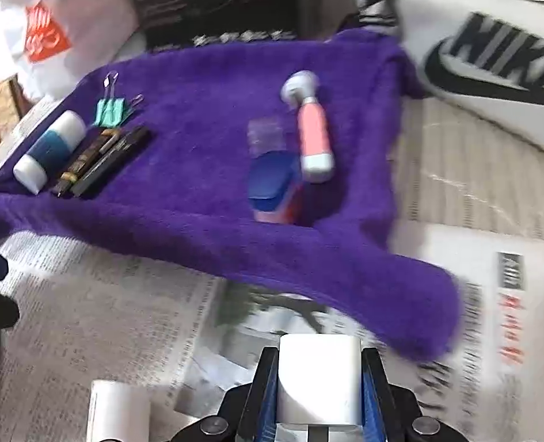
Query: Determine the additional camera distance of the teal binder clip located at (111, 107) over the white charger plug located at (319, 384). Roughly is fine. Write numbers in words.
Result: twenty-one centimetres
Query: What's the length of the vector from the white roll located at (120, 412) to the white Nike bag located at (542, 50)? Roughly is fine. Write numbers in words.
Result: thirty centimetres
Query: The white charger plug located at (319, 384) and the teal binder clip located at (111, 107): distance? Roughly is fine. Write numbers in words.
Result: thirty-two centimetres
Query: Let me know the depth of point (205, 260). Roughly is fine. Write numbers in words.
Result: seventeen centimetres
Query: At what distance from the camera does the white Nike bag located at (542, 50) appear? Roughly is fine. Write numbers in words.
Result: fifteen centimetres
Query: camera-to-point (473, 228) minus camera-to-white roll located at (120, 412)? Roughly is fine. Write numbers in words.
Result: five centimetres
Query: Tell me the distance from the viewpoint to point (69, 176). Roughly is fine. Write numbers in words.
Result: twenty-six centimetres
